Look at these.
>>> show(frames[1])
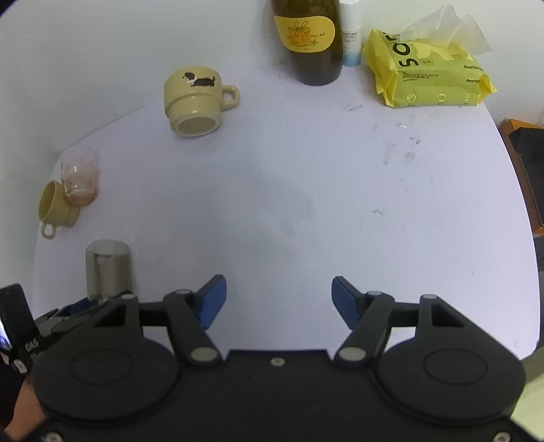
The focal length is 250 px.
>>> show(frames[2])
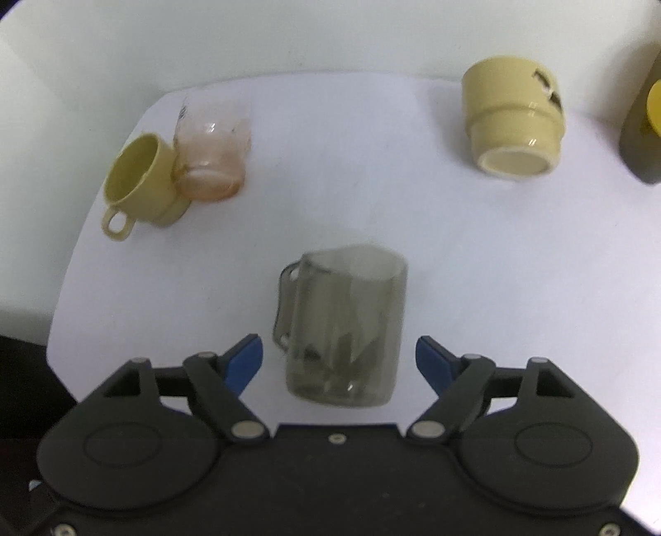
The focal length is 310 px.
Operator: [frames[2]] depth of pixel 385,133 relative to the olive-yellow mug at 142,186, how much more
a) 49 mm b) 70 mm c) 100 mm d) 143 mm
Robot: a
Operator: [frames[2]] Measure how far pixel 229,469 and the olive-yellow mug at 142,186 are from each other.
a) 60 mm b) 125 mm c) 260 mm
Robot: c
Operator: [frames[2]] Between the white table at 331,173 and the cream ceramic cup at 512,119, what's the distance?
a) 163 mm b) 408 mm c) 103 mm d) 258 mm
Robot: a
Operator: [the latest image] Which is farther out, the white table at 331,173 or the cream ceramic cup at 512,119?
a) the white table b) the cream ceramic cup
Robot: a
